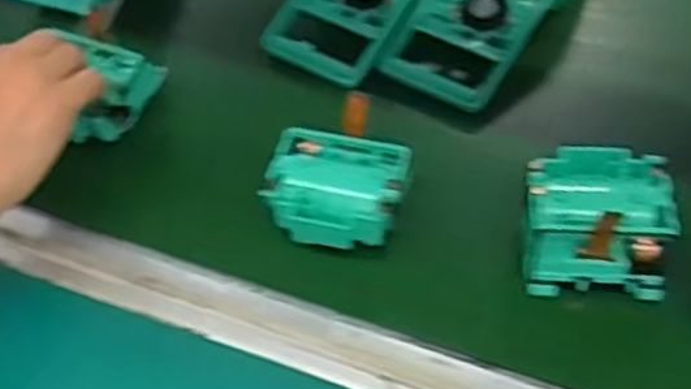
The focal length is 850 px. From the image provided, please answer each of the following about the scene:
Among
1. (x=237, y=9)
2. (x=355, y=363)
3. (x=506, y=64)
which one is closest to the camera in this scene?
(x=355, y=363)

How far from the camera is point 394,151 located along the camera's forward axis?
0.506m

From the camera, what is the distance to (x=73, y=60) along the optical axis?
0.502m

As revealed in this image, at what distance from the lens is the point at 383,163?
50.3 centimetres

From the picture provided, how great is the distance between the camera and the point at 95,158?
22.50 inches

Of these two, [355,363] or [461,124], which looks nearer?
[355,363]

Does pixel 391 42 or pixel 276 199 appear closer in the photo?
pixel 276 199

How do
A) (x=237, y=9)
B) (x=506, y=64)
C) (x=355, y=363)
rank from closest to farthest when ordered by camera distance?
(x=355, y=363), (x=506, y=64), (x=237, y=9)

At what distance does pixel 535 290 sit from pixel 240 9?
0.327 metres

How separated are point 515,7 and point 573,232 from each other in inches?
8.19

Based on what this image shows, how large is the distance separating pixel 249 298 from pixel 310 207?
63mm

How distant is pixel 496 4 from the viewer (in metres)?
0.616

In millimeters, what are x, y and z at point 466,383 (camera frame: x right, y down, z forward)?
(64, 100, 449)

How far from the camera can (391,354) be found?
461mm

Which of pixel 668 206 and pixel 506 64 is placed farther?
pixel 506 64

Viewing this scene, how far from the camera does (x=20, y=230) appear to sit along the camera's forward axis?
518 mm

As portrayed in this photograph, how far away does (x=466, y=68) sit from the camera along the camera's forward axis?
60.4cm

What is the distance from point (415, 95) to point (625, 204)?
0.176m

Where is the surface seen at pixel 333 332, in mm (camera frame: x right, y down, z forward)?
(-7, 77, 472)

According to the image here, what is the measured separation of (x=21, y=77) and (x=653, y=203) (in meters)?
0.356

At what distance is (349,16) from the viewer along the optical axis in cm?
61.8

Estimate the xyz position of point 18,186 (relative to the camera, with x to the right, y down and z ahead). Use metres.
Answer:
(-0.180, -0.004, 0.464)

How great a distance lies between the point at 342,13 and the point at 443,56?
78 mm
